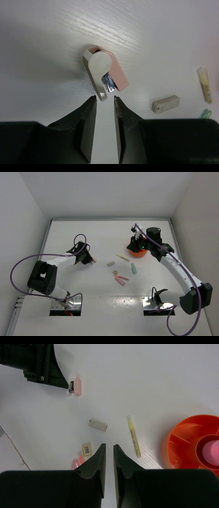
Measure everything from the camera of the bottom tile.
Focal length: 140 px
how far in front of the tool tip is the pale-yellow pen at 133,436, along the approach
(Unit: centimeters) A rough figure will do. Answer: 14 centimeters
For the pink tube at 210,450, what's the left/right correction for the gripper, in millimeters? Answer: 156 millimeters right
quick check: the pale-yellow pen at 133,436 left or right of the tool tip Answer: right
